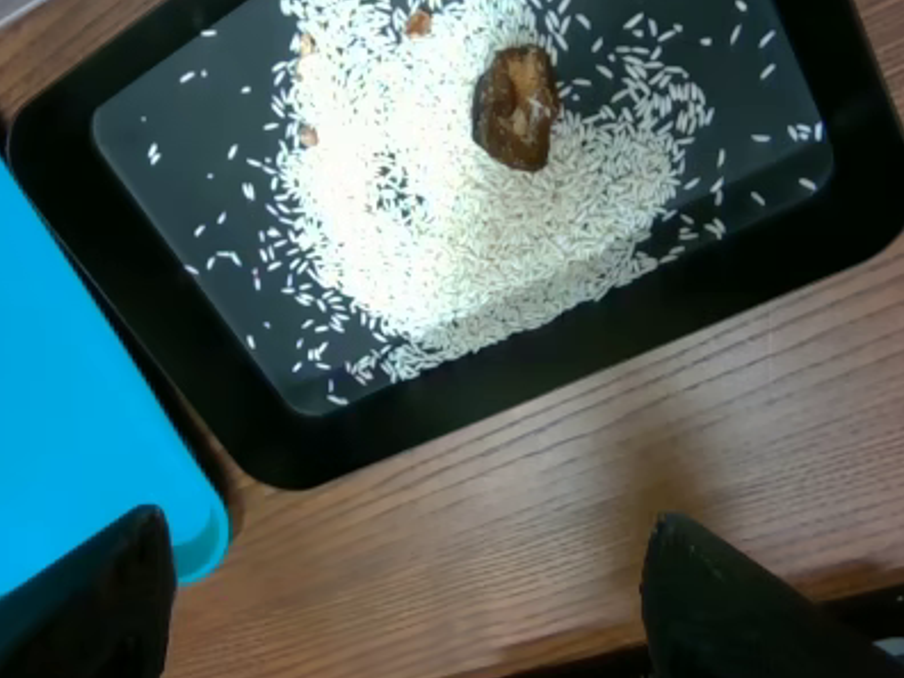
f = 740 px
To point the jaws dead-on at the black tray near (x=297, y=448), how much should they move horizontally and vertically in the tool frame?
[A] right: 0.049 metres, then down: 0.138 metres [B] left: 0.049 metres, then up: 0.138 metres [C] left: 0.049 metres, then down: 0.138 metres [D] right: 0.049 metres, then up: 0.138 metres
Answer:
C
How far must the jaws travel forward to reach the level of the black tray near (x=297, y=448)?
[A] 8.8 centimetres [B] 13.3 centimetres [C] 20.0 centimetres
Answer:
C
